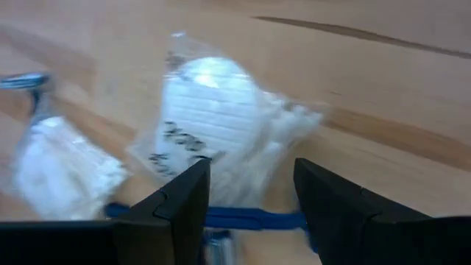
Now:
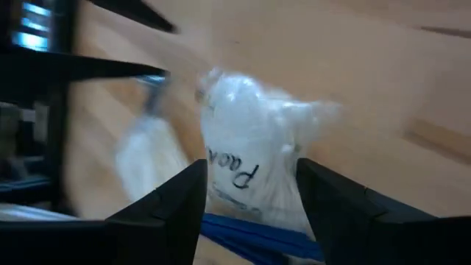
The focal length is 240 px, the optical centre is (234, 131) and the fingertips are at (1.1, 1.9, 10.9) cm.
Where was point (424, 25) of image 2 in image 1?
[257, 15]
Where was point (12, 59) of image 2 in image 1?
out of view
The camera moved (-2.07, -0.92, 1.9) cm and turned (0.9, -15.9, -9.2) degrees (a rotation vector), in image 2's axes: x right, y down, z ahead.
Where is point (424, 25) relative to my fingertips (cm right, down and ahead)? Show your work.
Match in image 1: (257, 15)
Lens distortion: small
With the camera's turn undone = (257, 15) rotated by (-0.9, 15.9, 9.2) degrees = (347, 22)
Shift in x = 347 - 424 = -77 px
Pixels from centre = 347 - 234 = 113 px
Depth = (focal length × move right - pixels from centre × move ahead) / shift = (240 × (-2.07) - 113 × 1.9) / (-77) = (-496.8 - 214.7) / (-77) = -711.5 / (-77) = 9.2 cm
Right of the camera = (x - centre x) × depth / focal length = (424 - 234) × 9.2 / 240 = 7.3 cm
Down from the camera = (y - centre y) × depth / focal length = (25 - 131) × 9.2 / 240 = -4.1 cm
Offset = (right, down, depth) - fingertips = (7.3, -4.1, 9.2) - (1.1, 1.9, 10.9) = (6.2, -6.0, -1.7) cm
Between the fingers? no
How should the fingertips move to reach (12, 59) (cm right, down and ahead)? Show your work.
Match in image 1: out of view, so can't triangulate
Depth by eye ≈ 11.3 cm
Right of the camera = (x - centre x) × depth / focal length = (12 - 234) × 11.3 / 240 = -10.5 cm
Down from the camera = (y - centre y) × depth / focal length = (59 - 131) × 11.3 / 240 = -3.4 cm
Offset = (right, down, depth) - fingertips = (-10.5, -3.4, 11.3) - (1.1, 1.9, 10.9) = (-11.6, -5.3, 0.4) cm
Between the fingers? no
